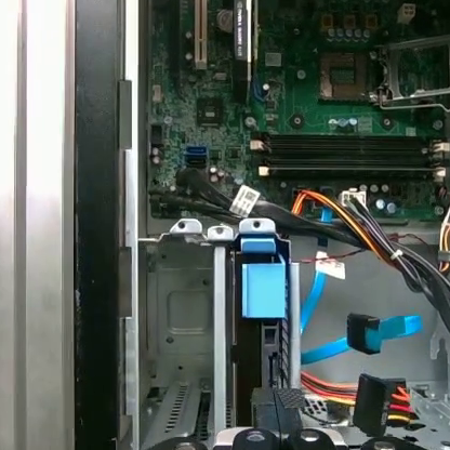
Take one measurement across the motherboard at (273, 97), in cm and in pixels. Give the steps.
Physical size ~ 23.5 cm
Edge pixels: (151, 95), (447, 101)
Size in pixels = sqrt((447 - 151)**2 + (101 - 95)**2) = 296 px
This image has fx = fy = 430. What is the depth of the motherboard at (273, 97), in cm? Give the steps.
Depth = focal length * physical size / size in pixels = 430 * 23.5 / 296 = 34.1 cm
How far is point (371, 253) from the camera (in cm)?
37.0
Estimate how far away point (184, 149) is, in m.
0.345
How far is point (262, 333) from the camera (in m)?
0.212
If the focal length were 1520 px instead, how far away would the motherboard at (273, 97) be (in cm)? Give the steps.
Depth = focal length * physical size / size in pixels = 1520 * 23.5 / 296 = 120.7 cm
